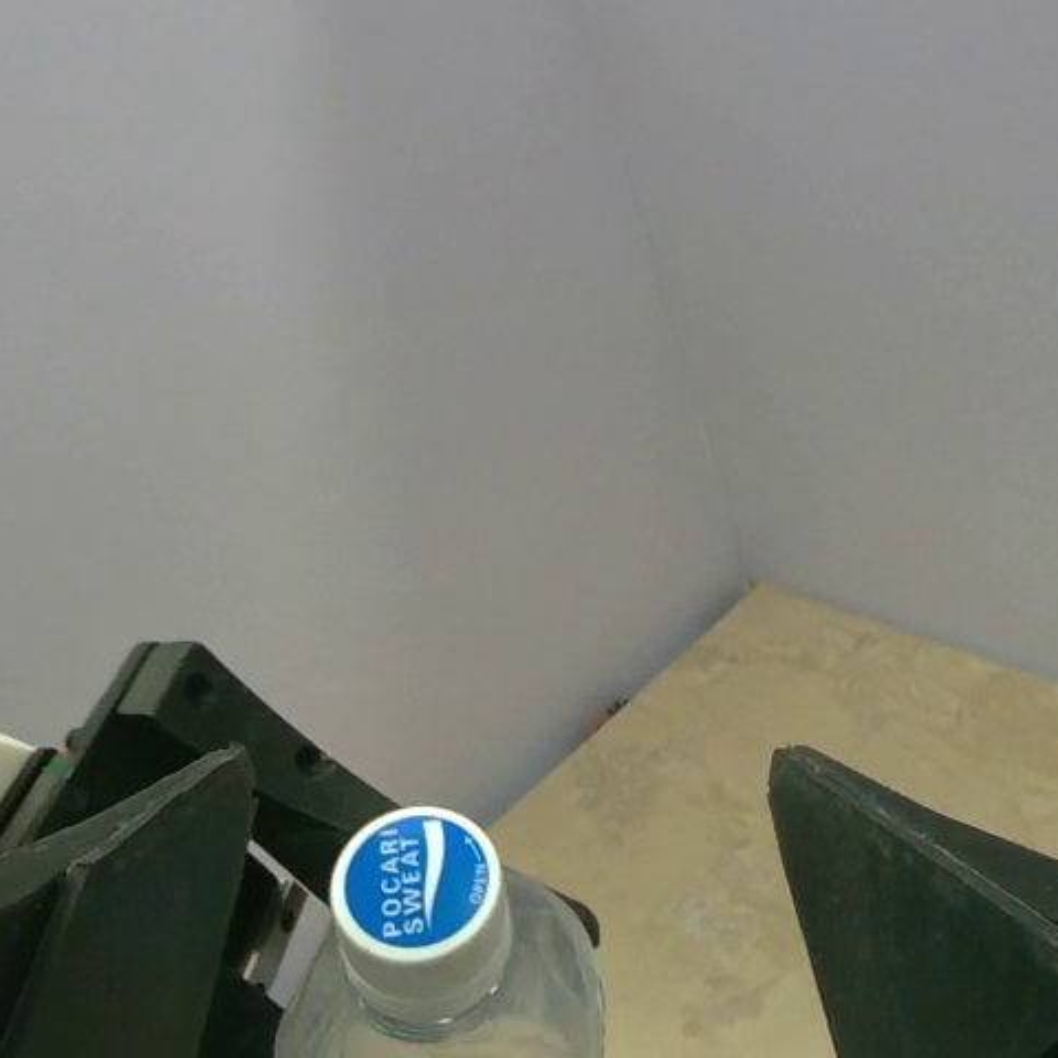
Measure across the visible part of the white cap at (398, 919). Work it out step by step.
Real span: about 2.8 cm
Endpoints: (337, 930), (504, 902)
Span in pixels = sqrt((504 - 337)^2 + (930 - 902)^2) = 169 px
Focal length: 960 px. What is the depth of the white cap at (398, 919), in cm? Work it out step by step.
Depth = focal length * real span / span in pixels = 960 * 2.8 / 169 = 15.9 cm
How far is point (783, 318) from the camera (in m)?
0.799
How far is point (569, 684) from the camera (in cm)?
94.1
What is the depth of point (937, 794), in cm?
74.1
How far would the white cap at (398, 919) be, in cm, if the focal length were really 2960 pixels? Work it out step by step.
Depth = focal length * real span / span in pixels = 2960 * 2.8 / 169 = 49.0 cm
